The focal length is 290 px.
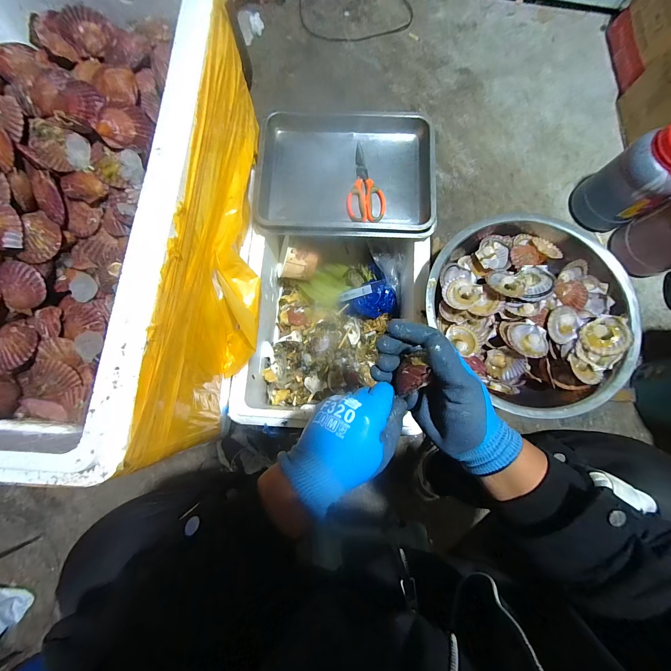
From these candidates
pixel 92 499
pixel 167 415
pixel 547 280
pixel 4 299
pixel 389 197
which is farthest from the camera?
pixel 92 499

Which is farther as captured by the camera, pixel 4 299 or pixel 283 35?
pixel 283 35

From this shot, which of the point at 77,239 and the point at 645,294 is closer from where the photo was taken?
the point at 77,239

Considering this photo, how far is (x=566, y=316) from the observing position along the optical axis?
545mm

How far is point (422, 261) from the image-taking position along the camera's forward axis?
0.638m

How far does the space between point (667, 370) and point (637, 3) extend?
1.231 meters

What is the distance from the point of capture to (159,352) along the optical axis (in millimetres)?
337

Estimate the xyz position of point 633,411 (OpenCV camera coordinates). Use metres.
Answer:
(0.849, 0.217, 0.839)

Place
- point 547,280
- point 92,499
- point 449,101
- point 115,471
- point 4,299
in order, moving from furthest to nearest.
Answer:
1. point 449,101
2. point 92,499
3. point 547,280
4. point 4,299
5. point 115,471

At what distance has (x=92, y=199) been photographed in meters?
0.416

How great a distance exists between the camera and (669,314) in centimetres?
90.8

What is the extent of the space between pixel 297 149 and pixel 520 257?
54.1cm

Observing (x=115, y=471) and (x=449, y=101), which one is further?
(x=449, y=101)

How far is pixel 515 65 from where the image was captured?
3.603 ft

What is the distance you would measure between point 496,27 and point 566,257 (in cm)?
115.1

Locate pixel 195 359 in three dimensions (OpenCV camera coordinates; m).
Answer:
(-0.202, 0.034, 0.427)

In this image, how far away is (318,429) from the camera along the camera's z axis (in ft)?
0.982

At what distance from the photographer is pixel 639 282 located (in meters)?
0.923

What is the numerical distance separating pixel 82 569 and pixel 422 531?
2.411ft

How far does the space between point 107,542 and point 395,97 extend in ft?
4.523

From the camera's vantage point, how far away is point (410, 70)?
106.7 centimetres

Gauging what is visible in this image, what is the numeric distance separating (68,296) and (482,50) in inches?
60.52

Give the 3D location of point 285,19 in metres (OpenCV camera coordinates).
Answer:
(-0.191, -1.197, 1.115)
